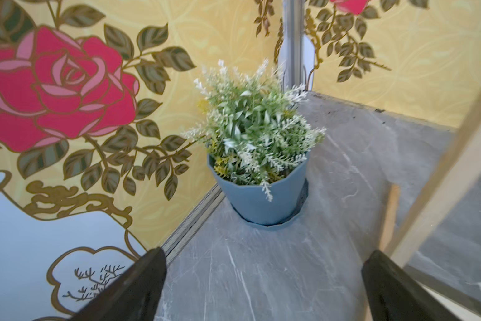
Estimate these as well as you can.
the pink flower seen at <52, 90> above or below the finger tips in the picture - above
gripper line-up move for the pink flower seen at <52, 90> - 197 mm left; 40 mm up
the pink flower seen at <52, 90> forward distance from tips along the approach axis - 134 mm
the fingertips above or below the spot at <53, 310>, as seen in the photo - above
